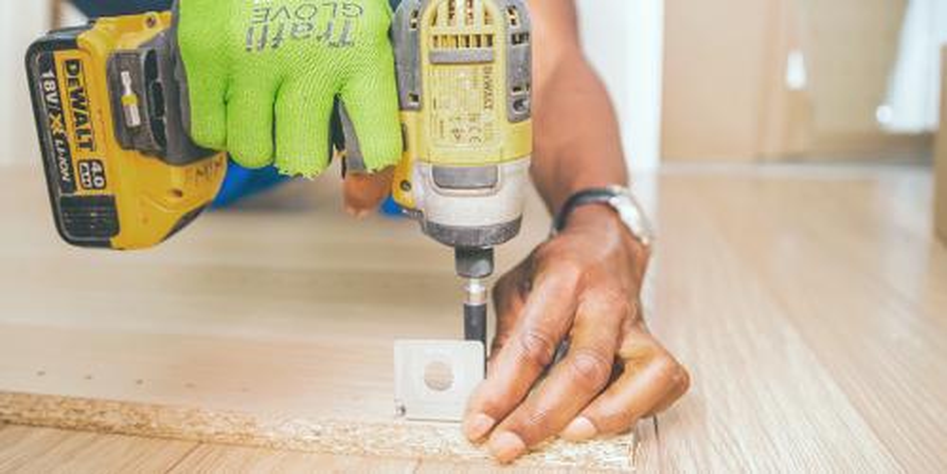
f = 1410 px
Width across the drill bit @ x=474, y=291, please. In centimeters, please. 1.0 cm
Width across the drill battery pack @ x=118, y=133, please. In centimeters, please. 7.5 cm
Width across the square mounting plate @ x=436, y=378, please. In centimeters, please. 4.3 cm
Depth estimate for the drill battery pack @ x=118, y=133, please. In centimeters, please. 72.0 cm
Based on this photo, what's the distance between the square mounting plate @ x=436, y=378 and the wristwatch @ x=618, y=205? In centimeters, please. 17.0 cm
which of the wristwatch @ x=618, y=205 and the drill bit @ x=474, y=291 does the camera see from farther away The wristwatch
